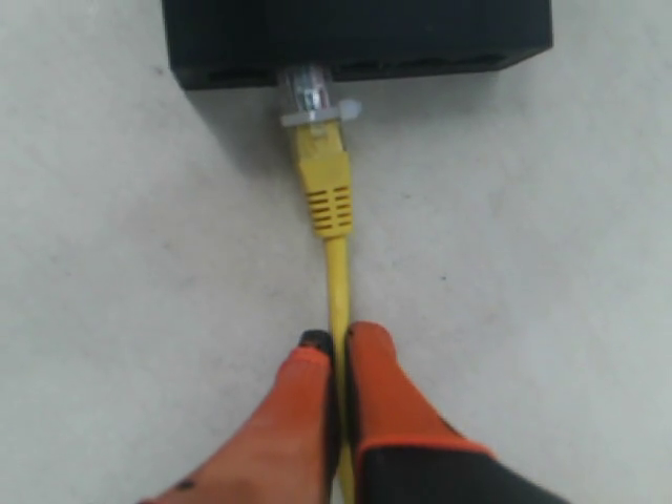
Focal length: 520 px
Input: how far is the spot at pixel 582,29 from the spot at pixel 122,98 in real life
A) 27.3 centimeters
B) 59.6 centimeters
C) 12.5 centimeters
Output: C
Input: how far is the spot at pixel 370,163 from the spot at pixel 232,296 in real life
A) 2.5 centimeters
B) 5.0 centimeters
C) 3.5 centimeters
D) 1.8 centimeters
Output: B
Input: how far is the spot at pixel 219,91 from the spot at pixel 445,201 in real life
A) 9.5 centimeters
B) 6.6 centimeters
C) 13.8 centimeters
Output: B
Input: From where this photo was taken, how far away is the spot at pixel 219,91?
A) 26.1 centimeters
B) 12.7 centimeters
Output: B
